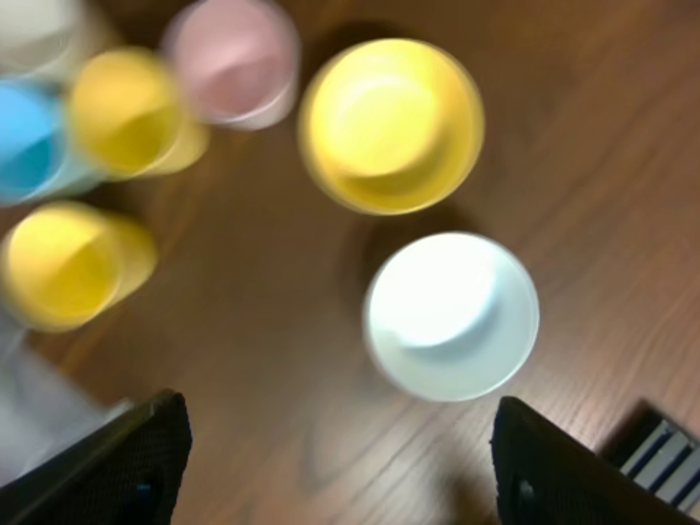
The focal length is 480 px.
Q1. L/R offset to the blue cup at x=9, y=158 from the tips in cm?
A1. 23.1 to the left

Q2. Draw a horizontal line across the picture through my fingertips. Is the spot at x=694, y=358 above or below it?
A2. above

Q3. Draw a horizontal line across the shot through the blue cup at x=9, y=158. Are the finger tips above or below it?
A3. below

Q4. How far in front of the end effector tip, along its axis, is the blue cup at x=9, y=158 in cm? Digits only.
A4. 25.8

